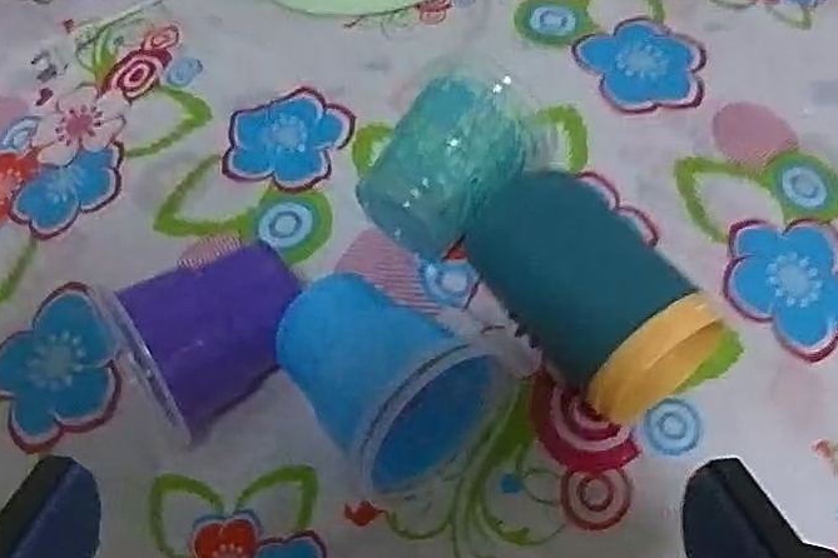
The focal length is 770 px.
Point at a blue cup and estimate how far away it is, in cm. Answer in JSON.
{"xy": [405, 394], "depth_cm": 25.6}
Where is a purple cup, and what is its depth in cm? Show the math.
Pixel: (196, 333)
Edges: (186, 268), (251, 391)
Size in the image = sqrt((251 - 186)^2 + (391 - 268)^2) = 139 px
Real size ≈ 5.7 cm
Depth = focal length * real size / size in the image = 770 * 5.7 / 139 = 31.6 cm
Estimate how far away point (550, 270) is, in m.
0.31
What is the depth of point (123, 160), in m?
0.45
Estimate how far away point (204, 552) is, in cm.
30.2
